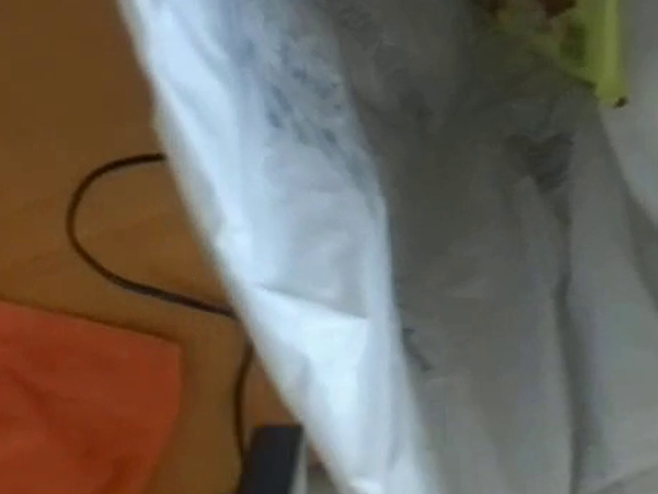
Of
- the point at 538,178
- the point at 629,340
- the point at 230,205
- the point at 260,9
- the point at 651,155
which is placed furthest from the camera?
the point at 538,178

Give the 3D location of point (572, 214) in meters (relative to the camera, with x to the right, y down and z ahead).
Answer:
(0.100, -0.013, 0.432)

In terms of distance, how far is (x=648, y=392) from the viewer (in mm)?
370

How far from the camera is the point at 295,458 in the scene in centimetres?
14.2

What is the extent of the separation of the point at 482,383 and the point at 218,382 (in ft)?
0.96

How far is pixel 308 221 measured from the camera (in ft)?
1.01

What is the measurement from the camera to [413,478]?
331mm

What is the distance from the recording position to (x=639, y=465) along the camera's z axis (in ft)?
1.17

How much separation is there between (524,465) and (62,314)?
33.6 centimetres

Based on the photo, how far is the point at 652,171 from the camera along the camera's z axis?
418 mm

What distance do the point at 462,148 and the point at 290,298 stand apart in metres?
0.24

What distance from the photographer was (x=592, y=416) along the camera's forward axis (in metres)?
0.37

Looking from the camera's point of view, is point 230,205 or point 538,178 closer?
point 230,205

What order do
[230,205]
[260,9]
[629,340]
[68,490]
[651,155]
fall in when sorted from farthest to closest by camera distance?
1. [68,490]
2. [651,155]
3. [629,340]
4. [260,9]
5. [230,205]

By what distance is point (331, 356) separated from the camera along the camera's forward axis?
0.28 metres

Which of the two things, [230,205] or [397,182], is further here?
[397,182]

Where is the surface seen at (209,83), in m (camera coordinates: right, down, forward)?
(-0.027, -0.037, 0.247)

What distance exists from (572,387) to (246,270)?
0.17m

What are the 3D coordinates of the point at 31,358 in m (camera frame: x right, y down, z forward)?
(-0.165, 0.063, 0.597)

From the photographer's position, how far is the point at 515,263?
43.3 cm

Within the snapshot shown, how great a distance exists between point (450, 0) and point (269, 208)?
243 millimetres

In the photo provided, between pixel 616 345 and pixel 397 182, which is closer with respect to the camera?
pixel 616 345

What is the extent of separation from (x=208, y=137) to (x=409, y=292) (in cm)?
20.3
